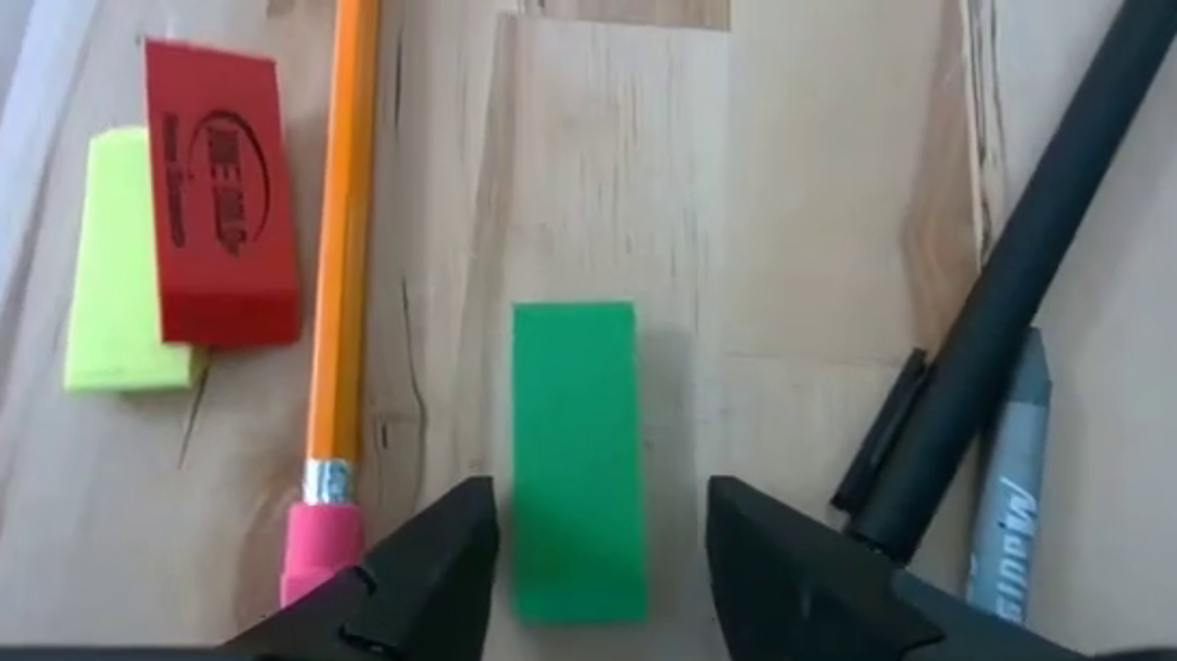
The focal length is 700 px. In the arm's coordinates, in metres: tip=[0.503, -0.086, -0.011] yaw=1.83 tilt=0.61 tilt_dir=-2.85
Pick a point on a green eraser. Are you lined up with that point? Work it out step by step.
Green eraser: at (575, 459)
Where the gripper would land, going straight down: (611, 513)
Gap right in the picture ≈ -0.005 m
Gap up in the picture ≈ 0.007 m
Picture right, in the arm's axes = (cos(yaw), sin(yaw)) = (cos(1.83), sin(1.83)) = (-0.256, 0.967)
Picture up, in the arm's axes = (-sin(yaw), cos(yaw)) = (-0.967, -0.256)
Move = gap right · picture right + gap up · picture up = -0.005 · (-0.256, 0.967) + 0.007 · (-0.967, -0.256) = (-0.005, -0.007) m
New position = tip + move = (0.503, -0.086) + (-0.005, -0.007) = (0.498, -0.093) m
Distance to move = √((-0.005)² + (-0.007)²) = 0.009 m
Lined up (within 0.02 m)? 0.009 < 0.02, so yes
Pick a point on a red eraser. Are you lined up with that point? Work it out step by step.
Red eraser: at (219, 191)
Where the gripper would land, going straight down: (611, 513)
Gap right in the picture ≈ -0.060 m
Gap up in the picture ≈ 0.047 m
Picture right, in the arm's axes = (cos(yaw), sin(yaw)) = (cos(1.83), sin(1.83)) = (-0.256, 0.967)
Picture up, in the arm's axes = (-sin(yaw), cos(yaw)) = (-0.967, -0.256)
Move = gap right · picture right + gap up · picture up = -0.060 · (-0.256, 0.967) + 0.047 · (-0.967, -0.256) = (-0.030, -0.070) m
New position = tip + move = (0.503, -0.086) + (-0.030, -0.070) = (0.473, -0.156) m
Distance to move = √((-0.030)² + (-0.070)²) = 0.076 m
Lined up (within 0.02 m)? 0.076 ≥ 0.02, so no
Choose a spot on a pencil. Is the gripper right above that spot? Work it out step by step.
Pencil: at (340, 255)
Where the gripper would land, going straight down: (611, 513)
Gap right in the picture ≈ -0.041 m
Gap up in the picture ≈ 0.039 m
Picture right, in the arm's axes = (cos(yaw), sin(yaw)) = (cos(1.83), sin(1.83)) = (-0.256, 0.967)
Picture up, in the arm's axes = (-sin(yaw), cos(yaw)) = (-0.967, -0.256)
Move = gap right · picture right + gap up · picture up = -0.041 · (-0.256, 0.967) + 0.039 · (-0.967, -0.256) = (-0.027, -0.050) m
New position = tip + move = (0.503, -0.086) + (-0.027, -0.050) = (0.476, -0.136) m
Distance to move = √((-0.027)² + (-0.050)²) = 0.057 m
Lined up (within 0.02 m)? 0.057 ≥ 0.02, so no
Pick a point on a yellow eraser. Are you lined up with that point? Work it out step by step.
Yellow eraser: at (122, 266)
Where the gripper would land, going straight down: (611, 513)
Gap right in the picture ≈ -0.079 m
Gap up in the picture ≈ 0.038 m
Picture right, in the arm's axes = (cos(yaw), sin(yaw)) = (cos(1.83), sin(1.83)) = (-0.256, 0.967)
Picture up, in the arm's axes = (-sin(yaw), cos(yaw)) = (-0.967, -0.256)
Move = gap right · picture right + gap up · picture up = -0.079 · (-0.256, 0.967) + 0.038 · (-0.967, -0.256) = (-0.017, -0.086) m
New position = tip + move = (0.503, -0.086) + (-0.017, -0.086) = (0.486, -0.172) m
Distance to move = √((-0.017)² + (-0.086)²) = 0.088 m
Lined up (within 0.02 m)? 0.088 ≥ 0.02, so no
